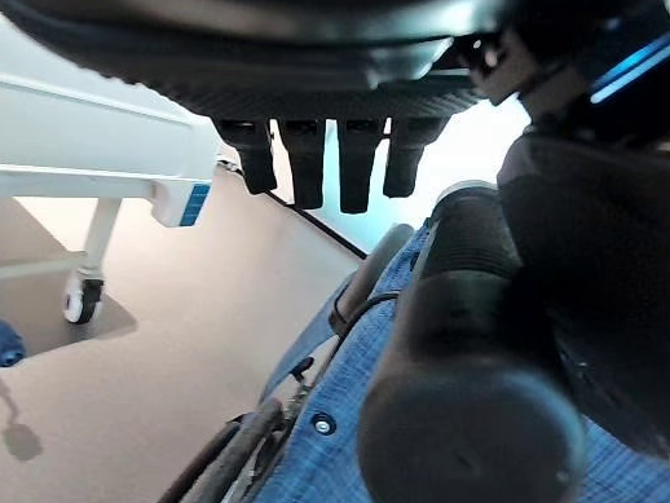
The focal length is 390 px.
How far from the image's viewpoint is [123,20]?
5.3cm

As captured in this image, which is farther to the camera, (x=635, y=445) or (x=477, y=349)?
(x=635, y=445)

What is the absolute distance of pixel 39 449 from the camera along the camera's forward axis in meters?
0.602

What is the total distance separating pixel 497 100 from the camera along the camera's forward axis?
0.177 ft

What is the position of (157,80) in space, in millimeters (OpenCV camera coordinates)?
(-28, -27, 63)

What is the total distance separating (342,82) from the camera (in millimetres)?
64

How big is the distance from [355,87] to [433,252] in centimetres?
3.3

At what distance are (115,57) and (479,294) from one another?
6.3 centimetres

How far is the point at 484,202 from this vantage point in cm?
10.9

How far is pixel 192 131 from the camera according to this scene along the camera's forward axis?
63.0 cm

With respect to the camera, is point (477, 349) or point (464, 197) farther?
point (464, 197)

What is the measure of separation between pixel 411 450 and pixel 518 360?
0.61 inches

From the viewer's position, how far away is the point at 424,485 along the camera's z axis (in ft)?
0.145

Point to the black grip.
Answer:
(462, 367)

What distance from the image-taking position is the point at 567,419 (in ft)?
0.130

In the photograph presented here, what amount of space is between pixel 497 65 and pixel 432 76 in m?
0.019

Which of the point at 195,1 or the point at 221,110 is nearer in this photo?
the point at 195,1

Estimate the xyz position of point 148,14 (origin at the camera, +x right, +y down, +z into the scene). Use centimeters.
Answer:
(-2.4, -3.1, 5.3)
